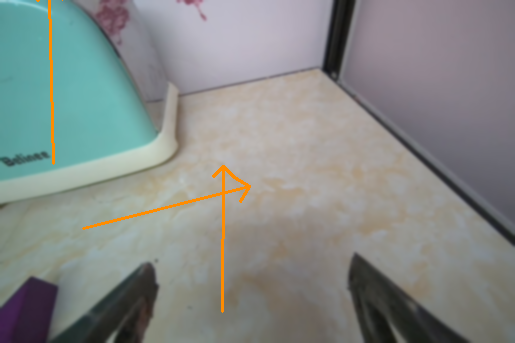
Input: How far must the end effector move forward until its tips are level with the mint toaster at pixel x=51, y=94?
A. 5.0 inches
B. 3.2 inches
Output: A
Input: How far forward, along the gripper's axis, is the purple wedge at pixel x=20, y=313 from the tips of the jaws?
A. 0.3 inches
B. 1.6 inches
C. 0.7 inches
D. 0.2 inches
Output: C
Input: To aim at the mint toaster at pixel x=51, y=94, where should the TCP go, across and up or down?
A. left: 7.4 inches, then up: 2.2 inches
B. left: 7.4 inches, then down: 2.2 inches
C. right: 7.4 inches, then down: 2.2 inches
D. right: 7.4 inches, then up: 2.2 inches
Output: A
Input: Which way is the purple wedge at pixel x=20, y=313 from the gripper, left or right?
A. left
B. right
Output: A
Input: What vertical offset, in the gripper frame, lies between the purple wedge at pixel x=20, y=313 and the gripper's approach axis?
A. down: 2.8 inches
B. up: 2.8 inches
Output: A
